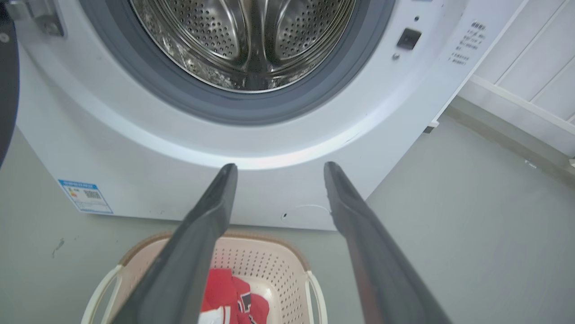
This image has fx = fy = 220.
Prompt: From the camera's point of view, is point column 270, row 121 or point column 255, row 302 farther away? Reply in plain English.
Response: Point column 255, row 302, it's more distant.

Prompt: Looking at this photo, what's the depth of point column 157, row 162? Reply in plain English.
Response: Around 36.5 centimeters.

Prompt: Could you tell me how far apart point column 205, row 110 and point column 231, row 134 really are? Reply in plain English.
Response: ~5.5 centimeters

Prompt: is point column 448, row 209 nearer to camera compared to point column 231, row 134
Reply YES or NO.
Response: NO

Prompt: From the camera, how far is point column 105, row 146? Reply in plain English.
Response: Around 33.7 centimeters.

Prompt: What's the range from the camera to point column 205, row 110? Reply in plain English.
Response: Somewhere near 32.5 centimeters.

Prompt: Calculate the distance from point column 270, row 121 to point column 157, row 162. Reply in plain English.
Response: My estimate is 20.0 centimeters.

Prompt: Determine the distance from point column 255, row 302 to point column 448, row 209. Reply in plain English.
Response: That's roughly 73.8 centimeters.

